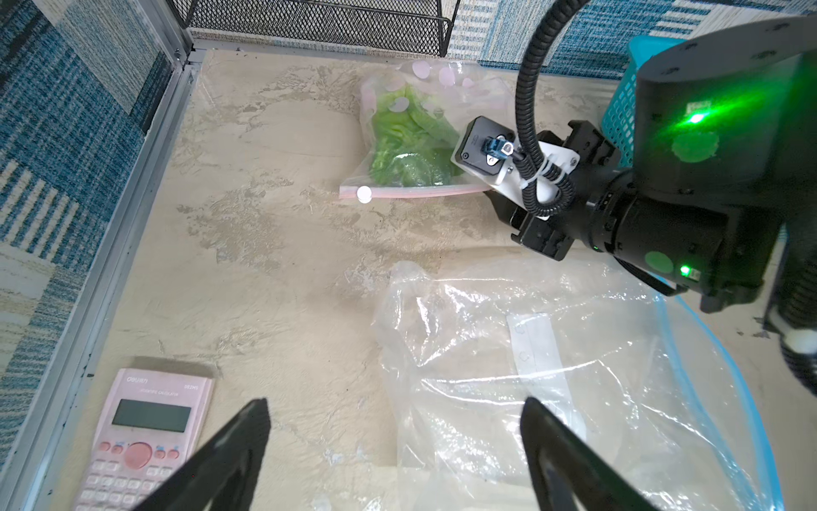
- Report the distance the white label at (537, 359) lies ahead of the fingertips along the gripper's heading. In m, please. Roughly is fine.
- About 0.16 m along the axis.
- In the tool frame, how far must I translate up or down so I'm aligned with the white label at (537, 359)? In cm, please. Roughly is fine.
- It's 15 cm down in the gripper's frame.
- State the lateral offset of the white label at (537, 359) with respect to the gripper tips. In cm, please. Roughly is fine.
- It's 15 cm to the right.
